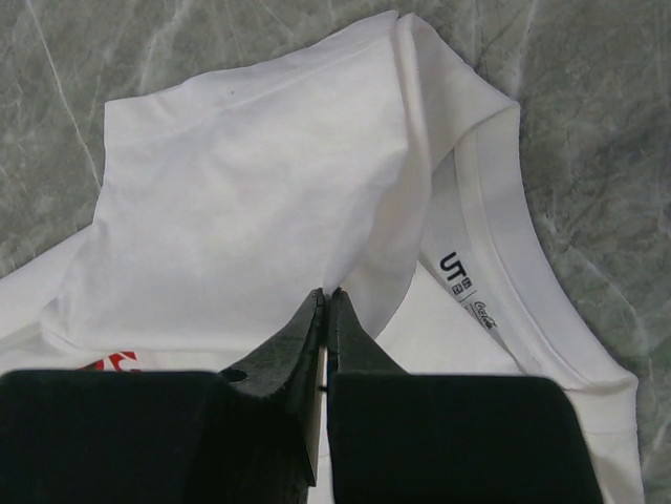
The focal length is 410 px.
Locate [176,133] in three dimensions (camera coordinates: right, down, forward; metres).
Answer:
(-0.096, -0.066, 0.235)

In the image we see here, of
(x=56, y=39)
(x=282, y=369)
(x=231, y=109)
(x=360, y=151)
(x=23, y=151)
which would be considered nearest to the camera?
(x=282, y=369)

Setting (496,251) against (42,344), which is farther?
(42,344)

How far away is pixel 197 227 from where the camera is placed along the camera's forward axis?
24.0cm

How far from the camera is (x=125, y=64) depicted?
0.780ft

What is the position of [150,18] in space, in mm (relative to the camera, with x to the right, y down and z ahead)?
(-108, -129, 227)

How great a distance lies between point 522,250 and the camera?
0.204 m

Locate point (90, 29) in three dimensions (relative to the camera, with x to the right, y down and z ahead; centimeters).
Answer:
(-14.8, -12.8, 23.8)

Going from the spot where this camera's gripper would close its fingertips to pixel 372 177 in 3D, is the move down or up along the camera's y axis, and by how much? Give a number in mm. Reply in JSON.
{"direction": "up", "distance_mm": 52}

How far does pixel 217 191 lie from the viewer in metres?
0.231

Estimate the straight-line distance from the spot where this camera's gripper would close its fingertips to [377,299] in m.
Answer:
0.036

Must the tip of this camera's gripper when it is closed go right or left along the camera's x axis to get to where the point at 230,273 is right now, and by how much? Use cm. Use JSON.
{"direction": "left", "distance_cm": 6.0}

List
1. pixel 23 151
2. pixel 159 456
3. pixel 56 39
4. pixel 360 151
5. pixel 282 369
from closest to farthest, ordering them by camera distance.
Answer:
pixel 159 456 < pixel 282 369 < pixel 360 151 < pixel 56 39 < pixel 23 151

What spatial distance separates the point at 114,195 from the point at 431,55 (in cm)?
20.3

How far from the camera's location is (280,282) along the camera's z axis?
8.88 inches

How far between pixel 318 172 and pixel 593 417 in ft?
0.629

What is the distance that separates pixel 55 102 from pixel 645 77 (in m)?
0.322

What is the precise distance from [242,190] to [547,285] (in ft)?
0.546

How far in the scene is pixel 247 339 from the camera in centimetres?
23.6

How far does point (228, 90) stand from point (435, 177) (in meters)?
0.118

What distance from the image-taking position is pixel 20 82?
26.0cm

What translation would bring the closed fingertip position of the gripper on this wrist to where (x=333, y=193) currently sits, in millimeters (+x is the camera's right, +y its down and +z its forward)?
(0, -46, 56)

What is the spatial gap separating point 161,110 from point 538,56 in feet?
0.652

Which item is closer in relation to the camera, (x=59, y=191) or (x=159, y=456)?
(x=159, y=456)

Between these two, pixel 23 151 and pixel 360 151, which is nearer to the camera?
pixel 360 151

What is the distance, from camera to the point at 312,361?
0.279 ft

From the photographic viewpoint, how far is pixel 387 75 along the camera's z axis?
0.182m
